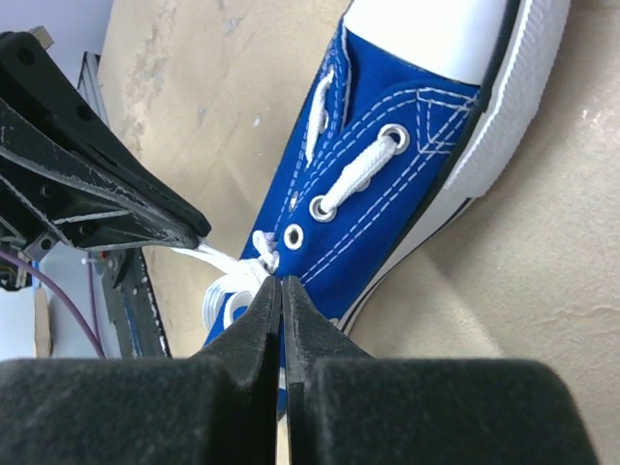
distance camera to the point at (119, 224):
0.215 meters
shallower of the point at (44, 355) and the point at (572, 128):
the point at (572, 128)
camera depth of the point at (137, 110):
0.461 meters
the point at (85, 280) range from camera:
0.602 meters
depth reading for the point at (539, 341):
0.142 meters
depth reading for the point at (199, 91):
0.341 meters
